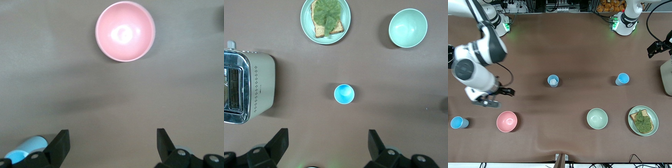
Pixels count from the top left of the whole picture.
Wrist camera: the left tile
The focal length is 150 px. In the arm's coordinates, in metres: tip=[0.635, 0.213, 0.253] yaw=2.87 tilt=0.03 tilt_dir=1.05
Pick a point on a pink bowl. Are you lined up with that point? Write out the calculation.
Pink bowl: at (125, 31)
Where the gripper would land: (119, 84)
Error right in the image ≈ 0.019 m
Error up in the image ≈ 0.142 m
Image right, in the arm's axes = (cos(yaw), sin(yaw)) = (cos(2.87), sin(2.87)) = (-0.963, 0.268)
Image up, in the arm's axes = (-sin(yaw), cos(yaw)) = (-0.268, -0.963)
Move = error right × image right + error up × image up = 0.019 × (-0.963, 0.268) + 0.142 × (-0.268, -0.963) = (-0.056, -0.132) m
Goal = tip + move = (0.635, 0.213) + (-0.056, -0.132) = (0.579, 0.081) m
Length of the move = √((-0.056)² + (-0.132)²) = 0.143 m
Lined up (within 0.02 m)? 0.143 ≥ 0.02, so no
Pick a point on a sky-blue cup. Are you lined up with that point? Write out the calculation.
Sky-blue cup: at (25, 148)
Where the gripper would land: (119, 84)
Error right in the image ≈ -0.237 m
Error up in the image ≈ -0.145 m
Image right, in the arm's axes = (cos(yaw), sin(yaw)) = (cos(2.87), sin(2.87)) = (-0.963, 0.268)
Image up, in the arm's axes = (-sin(yaw), cos(yaw)) = (-0.268, -0.963)
Move = error right × image right + error up × image up = -0.237 × (-0.963, 0.268) + (-0.145) × (-0.268, -0.963) = (0.267, 0.076) m
Goal = tip + move = (0.635, 0.213) + (0.267, 0.076) = (0.902, 0.289) m
Length of the move = √(0.267² + 0.076²) = 0.278 m
Lined up (within 0.02 m)? 0.278 ≥ 0.02, so no
